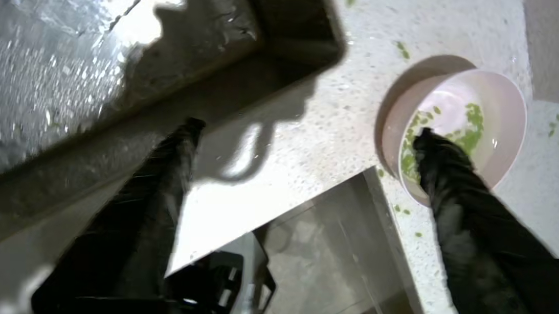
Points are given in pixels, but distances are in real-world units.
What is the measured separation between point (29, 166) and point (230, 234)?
30.8 centimetres

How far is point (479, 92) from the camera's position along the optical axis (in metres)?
0.34

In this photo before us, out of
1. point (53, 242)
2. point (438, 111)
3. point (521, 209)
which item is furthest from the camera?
point (521, 209)

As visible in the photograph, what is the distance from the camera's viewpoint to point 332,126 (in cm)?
30.5

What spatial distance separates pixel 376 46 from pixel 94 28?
1.056 feet

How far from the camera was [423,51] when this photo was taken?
1.015 ft

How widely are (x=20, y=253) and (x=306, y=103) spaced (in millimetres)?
253

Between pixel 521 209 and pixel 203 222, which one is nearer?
pixel 203 222

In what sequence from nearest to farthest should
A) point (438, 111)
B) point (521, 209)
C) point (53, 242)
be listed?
point (53, 242) → point (438, 111) → point (521, 209)

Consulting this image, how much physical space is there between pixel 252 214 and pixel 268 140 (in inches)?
2.83

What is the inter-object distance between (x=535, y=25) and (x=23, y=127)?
574 mm

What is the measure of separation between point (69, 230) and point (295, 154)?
0.19m

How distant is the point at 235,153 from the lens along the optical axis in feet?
0.93

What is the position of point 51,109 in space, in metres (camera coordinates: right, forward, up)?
(-0.280, 0.410, 0.059)

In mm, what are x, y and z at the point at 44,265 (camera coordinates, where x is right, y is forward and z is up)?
(-182, 255, -85)

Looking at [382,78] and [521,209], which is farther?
[521,209]

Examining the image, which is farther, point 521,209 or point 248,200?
point 521,209

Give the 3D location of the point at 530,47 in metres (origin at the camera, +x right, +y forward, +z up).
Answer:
(0.249, 0.336, 0.109)

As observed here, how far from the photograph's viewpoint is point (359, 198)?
0.38 m

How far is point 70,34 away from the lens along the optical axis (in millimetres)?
388

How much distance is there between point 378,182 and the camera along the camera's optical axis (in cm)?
34.5

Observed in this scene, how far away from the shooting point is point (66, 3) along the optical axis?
0.38 metres

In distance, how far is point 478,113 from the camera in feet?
1.15
